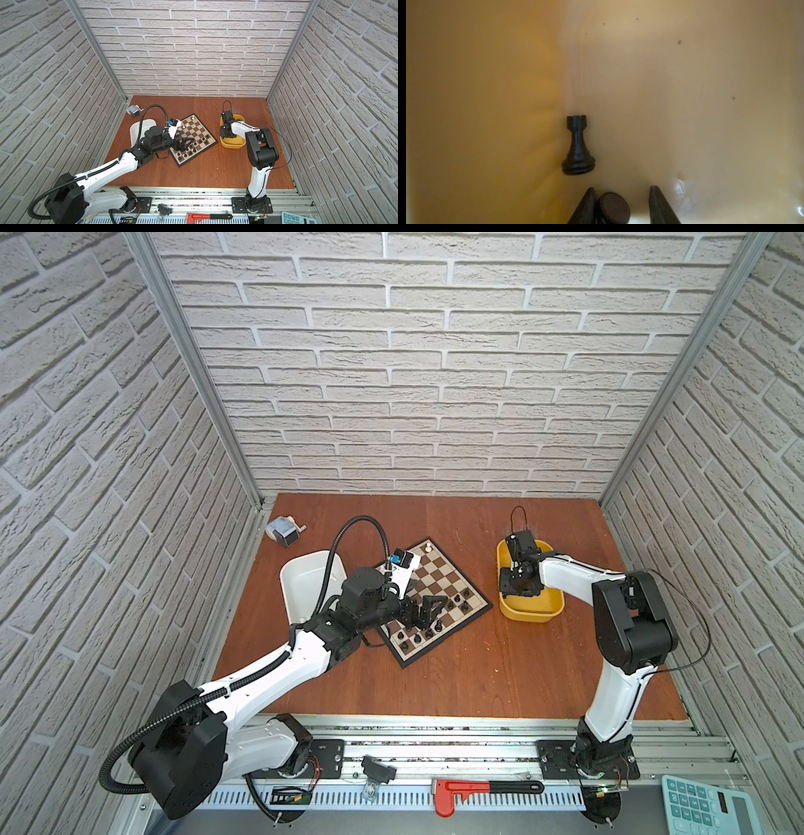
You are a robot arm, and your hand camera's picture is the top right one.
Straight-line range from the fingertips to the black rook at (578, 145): 3.9 centimeters.
